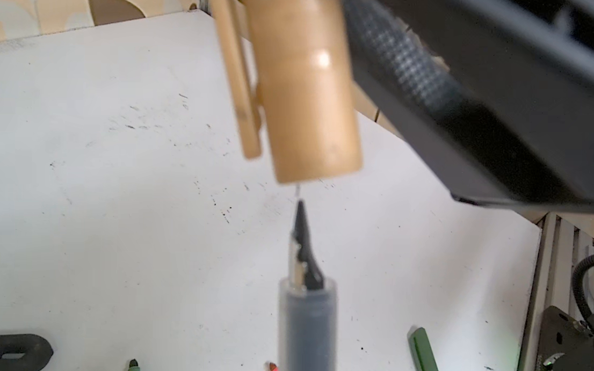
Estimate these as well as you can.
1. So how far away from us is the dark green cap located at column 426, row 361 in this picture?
about 30.1 centimetres
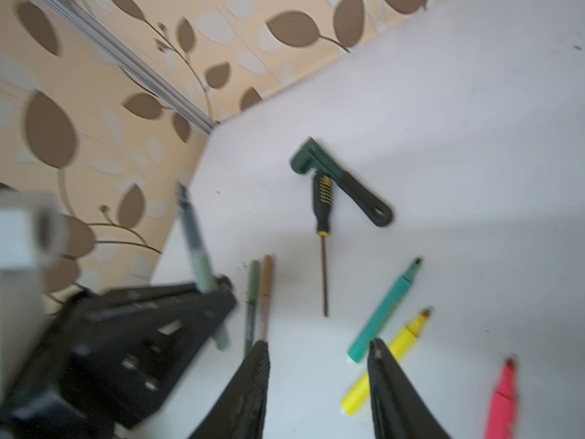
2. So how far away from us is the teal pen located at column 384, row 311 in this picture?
about 24.2 centimetres
